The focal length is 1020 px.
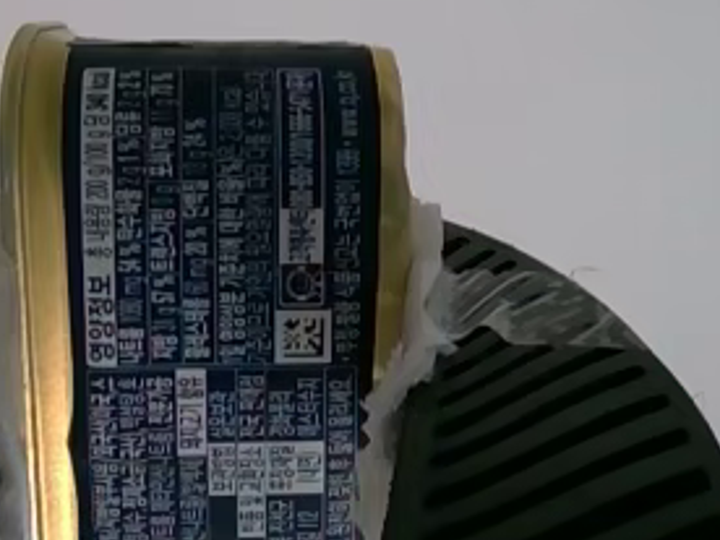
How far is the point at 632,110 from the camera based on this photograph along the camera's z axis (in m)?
0.68

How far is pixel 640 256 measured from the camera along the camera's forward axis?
0.76m

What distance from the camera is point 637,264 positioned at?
76.4cm

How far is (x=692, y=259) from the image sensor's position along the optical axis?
2.457ft
